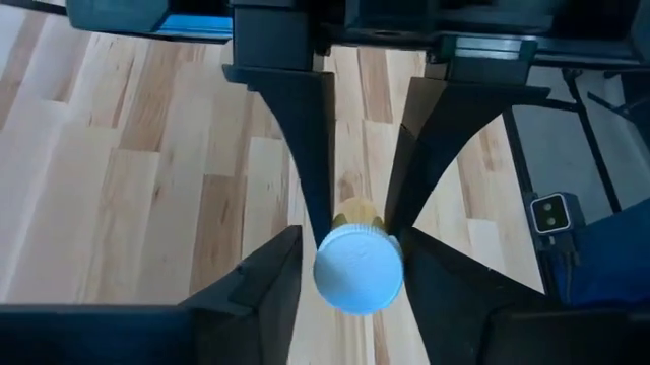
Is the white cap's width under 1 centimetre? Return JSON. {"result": false}
